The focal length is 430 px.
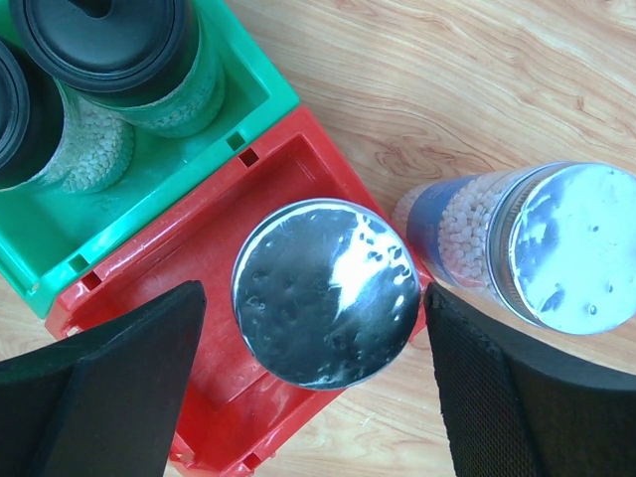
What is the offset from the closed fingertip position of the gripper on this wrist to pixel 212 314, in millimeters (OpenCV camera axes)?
(-64, 30, 123)

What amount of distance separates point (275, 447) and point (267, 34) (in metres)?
0.237

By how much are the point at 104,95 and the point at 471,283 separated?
0.528 ft

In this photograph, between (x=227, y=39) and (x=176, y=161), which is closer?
(x=227, y=39)

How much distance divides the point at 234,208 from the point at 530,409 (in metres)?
0.223

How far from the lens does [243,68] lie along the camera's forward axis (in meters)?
0.196

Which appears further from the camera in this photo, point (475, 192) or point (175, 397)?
point (475, 192)

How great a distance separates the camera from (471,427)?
0.096 m

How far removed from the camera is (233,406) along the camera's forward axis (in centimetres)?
26.8

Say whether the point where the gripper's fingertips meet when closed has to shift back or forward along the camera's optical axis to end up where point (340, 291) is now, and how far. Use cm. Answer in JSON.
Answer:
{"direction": "back", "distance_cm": 2.5}

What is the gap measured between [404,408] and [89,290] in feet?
0.695

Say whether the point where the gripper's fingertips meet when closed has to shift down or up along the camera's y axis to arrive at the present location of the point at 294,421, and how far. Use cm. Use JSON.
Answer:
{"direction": "down", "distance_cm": 7.0}

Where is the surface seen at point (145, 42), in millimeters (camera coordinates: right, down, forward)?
(-63, -72, 155)

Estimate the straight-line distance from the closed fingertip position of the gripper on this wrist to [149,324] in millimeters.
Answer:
58

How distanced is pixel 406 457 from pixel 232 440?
5.28 inches

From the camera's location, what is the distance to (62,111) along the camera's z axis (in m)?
0.174

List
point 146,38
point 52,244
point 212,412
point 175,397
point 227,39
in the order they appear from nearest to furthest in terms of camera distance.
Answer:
point 175,397 → point 146,38 → point 227,39 → point 52,244 → point 212,412

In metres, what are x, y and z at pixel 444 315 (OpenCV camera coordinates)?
(0.035, 0.021, 0.119)

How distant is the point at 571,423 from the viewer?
0.055 meters

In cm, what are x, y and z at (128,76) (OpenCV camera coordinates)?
(-7.0, -6.0, 15.7)

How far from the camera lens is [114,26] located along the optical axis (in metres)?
0.154

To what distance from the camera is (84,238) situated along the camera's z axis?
0.266 m

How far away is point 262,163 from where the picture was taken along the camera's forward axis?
19.6 cm

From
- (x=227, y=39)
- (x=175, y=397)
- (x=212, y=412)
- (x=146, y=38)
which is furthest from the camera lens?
(x=212, y=412)

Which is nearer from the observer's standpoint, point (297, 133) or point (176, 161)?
point (297, 133)

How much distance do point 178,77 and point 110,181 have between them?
10.9 cm

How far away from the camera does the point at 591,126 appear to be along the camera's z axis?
289 mm
